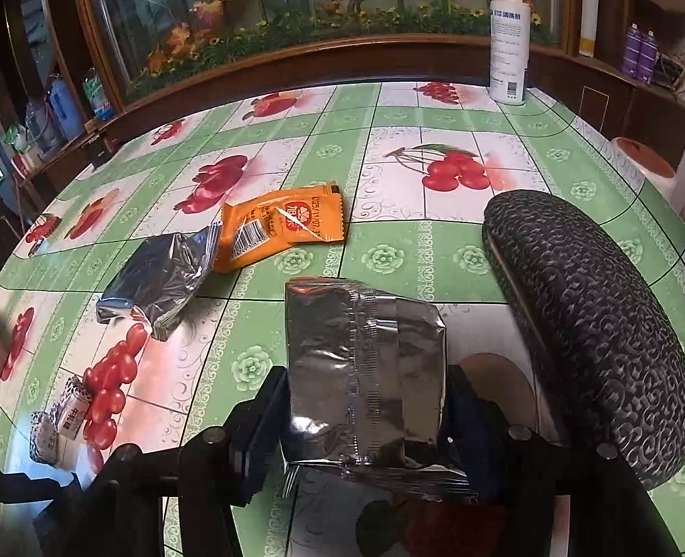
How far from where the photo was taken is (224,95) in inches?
39.33

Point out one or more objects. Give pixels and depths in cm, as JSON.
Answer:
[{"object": "black patterned case", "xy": [588, 318], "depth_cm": 8.5}, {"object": "silver foil pack", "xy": [365, 374], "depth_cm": 10.1}, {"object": "orange sachet", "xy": [278, 223], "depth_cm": 18.0}]

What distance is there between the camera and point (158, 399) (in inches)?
5.37

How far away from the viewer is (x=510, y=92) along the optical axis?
0.288 meters

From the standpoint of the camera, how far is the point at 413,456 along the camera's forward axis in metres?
0.086

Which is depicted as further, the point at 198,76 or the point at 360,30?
the point at 198,76

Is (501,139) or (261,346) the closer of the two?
(261,346)

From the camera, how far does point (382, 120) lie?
0.942 feet

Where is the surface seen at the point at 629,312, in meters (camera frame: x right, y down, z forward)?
(0.105, 0.011, 0.081)

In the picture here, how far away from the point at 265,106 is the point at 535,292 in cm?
40.3

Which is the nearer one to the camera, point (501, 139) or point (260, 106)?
point (501, 139)

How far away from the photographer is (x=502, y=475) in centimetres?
5.9

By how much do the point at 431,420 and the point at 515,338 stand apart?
64 mm

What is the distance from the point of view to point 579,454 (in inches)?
2.16

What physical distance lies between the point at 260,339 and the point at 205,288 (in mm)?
56

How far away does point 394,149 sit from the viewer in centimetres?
24.4

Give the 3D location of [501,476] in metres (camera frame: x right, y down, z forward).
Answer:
(0.037, 0.048, 0.059)

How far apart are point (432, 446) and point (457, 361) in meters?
0.048
